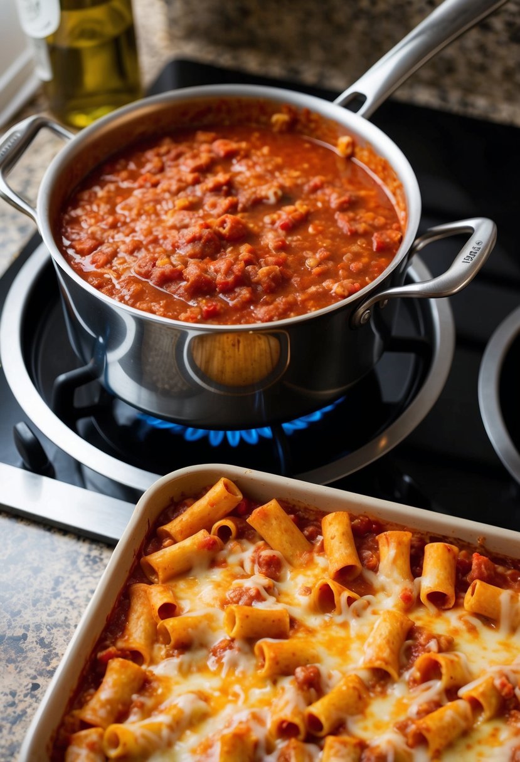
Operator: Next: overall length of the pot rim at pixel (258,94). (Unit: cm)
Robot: 22.6 centimeters
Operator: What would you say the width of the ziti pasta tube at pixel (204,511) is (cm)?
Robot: 1.5 centimeters
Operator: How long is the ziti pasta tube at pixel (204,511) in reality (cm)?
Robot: 4.6 centimeters
